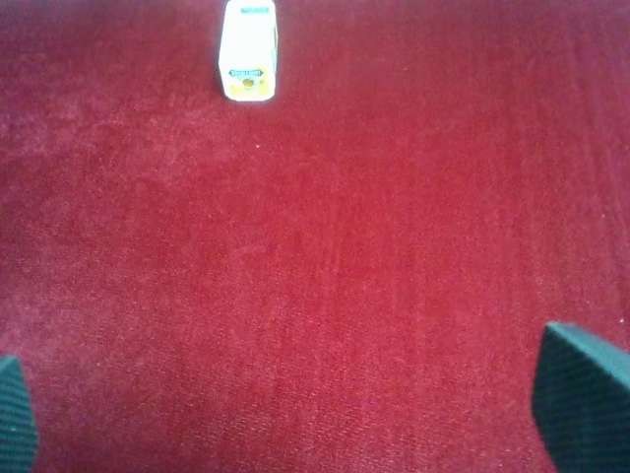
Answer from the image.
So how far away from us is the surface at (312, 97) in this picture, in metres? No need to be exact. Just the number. 0.51
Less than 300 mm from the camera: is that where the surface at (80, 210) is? No
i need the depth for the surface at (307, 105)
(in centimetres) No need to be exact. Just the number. 51
